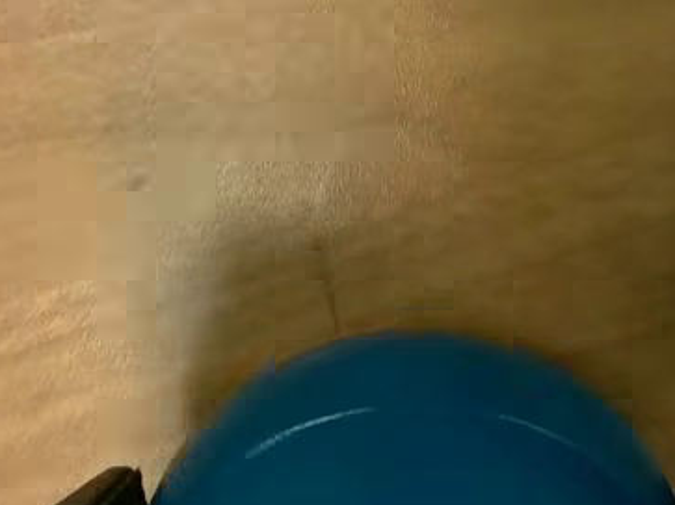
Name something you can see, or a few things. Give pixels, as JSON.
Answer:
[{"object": "dark blue ring", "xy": [359, 437]}]

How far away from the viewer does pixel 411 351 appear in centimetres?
8.4

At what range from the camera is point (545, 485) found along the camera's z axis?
2.95 inches

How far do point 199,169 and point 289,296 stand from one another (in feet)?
0.07

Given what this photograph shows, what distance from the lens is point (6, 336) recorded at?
0.351 ft

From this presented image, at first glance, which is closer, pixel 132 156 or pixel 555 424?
pixel 555 424

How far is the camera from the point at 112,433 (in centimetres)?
10.9

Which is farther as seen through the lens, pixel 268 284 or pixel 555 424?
pixel 268 284

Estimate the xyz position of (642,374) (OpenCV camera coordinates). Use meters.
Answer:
(0.042, 0.017, 0.098)

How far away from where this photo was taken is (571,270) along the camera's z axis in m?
0.10

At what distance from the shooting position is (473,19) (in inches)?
3.48

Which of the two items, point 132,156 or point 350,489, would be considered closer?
point 350,489

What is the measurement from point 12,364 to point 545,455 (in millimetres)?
76

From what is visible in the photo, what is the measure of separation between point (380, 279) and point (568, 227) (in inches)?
1.02

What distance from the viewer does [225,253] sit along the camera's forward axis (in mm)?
100

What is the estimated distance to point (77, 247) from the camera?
0.335ft

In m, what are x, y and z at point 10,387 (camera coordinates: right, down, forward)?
(-0.047, 0.019, 0.109)

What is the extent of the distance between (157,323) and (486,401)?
0.160 ft
